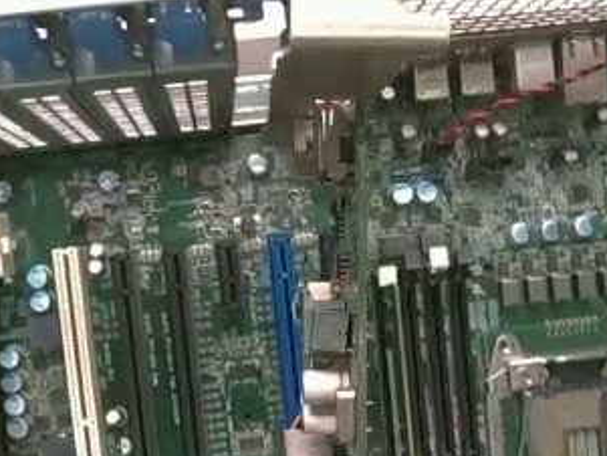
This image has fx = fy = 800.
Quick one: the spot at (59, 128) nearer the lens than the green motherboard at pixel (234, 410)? yes
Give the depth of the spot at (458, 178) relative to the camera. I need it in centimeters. 32.5
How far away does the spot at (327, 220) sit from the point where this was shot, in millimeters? 319
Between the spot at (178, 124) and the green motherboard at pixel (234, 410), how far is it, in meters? 0.114
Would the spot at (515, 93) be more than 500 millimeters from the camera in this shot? no
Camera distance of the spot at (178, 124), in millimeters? 287
